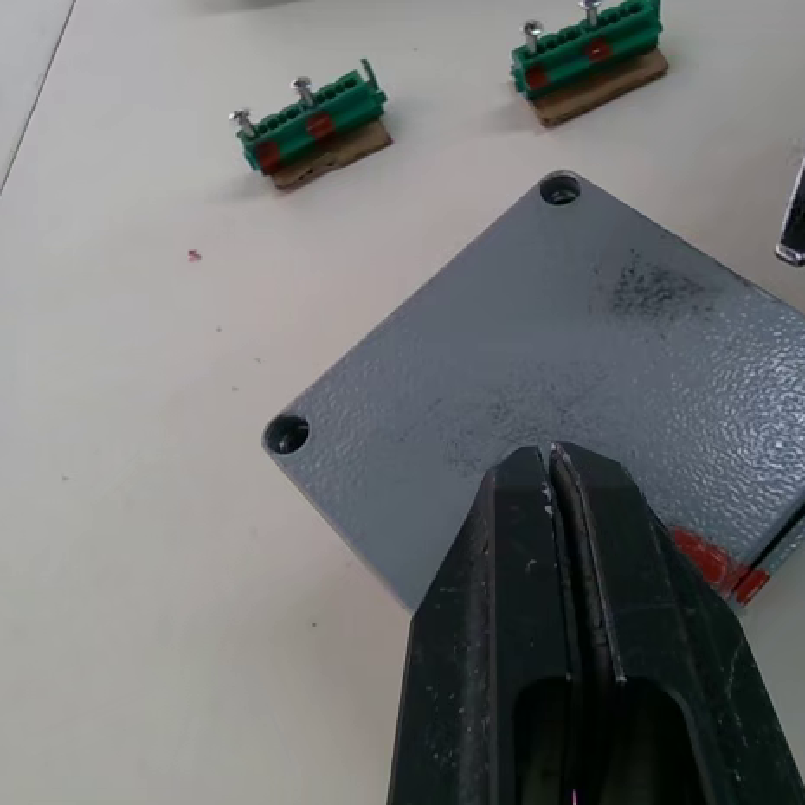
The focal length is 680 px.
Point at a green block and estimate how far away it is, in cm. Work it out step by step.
Pixel: (352, 103)
Edge pixels: (247, 162), (377, 85)
Span in pixels = √((377 - 247)² + (162 - 85)²) = 151 px
Actual span ≈ 4.6 cm
Distance from the camera = focal length · actual span / span in pixels = 680 · 4.6 / 151 = 20.7 cm
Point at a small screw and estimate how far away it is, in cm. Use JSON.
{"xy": [534, 26], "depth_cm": 19.0}
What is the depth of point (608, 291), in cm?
11.7
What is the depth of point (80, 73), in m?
0.260
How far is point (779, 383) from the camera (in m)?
0.104
